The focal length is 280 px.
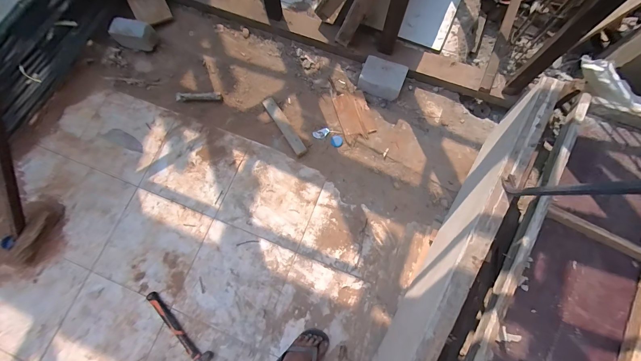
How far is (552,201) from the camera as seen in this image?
1041 mm

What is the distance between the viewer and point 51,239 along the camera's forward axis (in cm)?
115.7

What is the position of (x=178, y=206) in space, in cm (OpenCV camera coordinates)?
(-64.2, 11.6, 127.7)

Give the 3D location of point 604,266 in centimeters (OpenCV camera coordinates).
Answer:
(96.1, 29.0, 95.5)

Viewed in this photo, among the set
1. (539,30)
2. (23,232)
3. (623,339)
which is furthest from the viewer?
(539,30)

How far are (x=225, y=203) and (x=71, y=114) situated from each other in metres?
0.833

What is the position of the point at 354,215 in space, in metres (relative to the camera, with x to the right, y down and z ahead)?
(0.150, 0.154, 1.242)

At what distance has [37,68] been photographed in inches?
50.30

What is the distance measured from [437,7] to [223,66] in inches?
43.74

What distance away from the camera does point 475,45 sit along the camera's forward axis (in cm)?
152.1

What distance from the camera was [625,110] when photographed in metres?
1.044

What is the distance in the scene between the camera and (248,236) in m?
1.230

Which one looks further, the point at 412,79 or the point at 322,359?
the point at 412,79

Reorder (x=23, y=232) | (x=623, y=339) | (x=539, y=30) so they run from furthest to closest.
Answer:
(x=539, y=30) > (x=23, y=232) > (x=623, y=339)

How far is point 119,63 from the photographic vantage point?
4.939 ft

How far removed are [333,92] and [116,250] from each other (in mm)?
1162

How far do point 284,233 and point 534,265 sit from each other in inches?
37.56

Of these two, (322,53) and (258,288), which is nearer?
(258,288)

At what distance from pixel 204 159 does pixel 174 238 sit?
37.7 centimetres

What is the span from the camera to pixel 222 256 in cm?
121.8

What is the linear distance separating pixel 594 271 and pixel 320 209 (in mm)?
993

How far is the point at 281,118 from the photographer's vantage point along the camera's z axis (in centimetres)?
134.7

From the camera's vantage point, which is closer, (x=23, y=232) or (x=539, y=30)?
(x=23, y=232)
